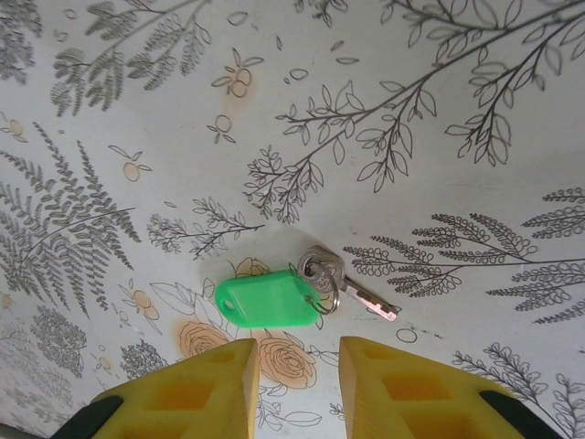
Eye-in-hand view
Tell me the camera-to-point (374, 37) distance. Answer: 86mm.
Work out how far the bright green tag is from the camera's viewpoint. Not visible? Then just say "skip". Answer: 131mm.
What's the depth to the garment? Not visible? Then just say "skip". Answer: skip
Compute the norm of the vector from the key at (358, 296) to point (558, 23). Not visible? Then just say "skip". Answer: 84mm.
